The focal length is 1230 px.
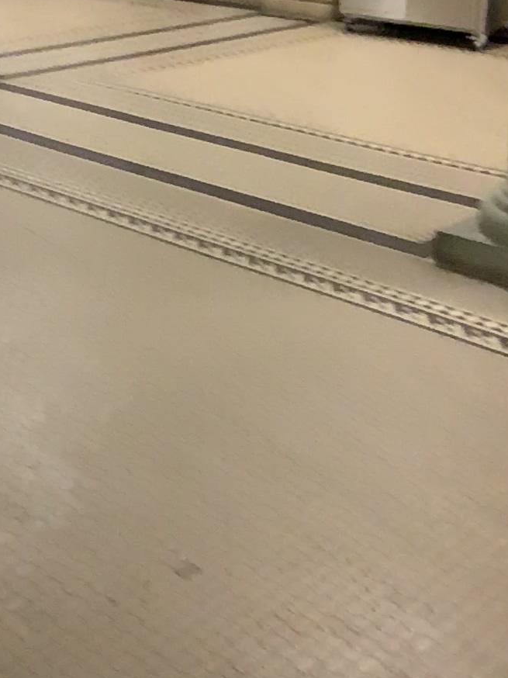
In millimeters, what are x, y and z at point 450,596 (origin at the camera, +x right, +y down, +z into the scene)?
(385, 503, 2507)

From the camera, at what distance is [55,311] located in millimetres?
3820

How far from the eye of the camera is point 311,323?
3809 millimetres

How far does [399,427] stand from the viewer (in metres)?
3.17

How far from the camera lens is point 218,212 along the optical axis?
15.7 ft

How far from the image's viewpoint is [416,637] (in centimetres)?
238

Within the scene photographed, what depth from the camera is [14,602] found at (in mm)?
2439

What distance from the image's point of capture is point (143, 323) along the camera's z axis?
3.76m

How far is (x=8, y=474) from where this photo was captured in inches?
114

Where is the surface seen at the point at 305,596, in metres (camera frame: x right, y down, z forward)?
(0.10, 0.50, 2.49)

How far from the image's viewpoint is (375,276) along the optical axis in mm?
4208

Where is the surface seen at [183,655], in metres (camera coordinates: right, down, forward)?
(-0.13, 0.58, 2.31)
